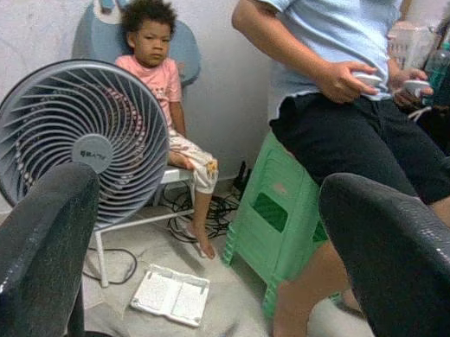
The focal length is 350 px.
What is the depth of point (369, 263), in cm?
8.0
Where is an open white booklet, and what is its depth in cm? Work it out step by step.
Location: (170, 295)
Edges: (139, 283), (205, 305)
Span in the image = sqrt((205 - 139)^2 + (305 - 283)^2) = 70 px
True span: about 22.4 cm
Depth = focal length * true span / span in the image = 350 * 22.4 / 70 = 112.0 cm
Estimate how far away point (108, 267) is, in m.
1.227
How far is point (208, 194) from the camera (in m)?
1.192
